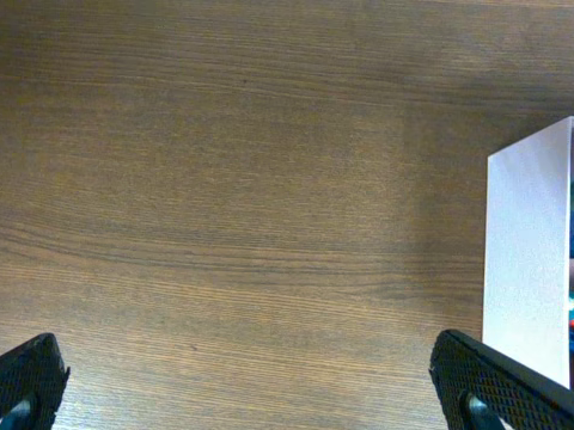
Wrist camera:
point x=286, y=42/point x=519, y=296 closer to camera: point x=519, y=296
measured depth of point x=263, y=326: 13.0 inches
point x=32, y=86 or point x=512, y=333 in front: point x=512, y=333
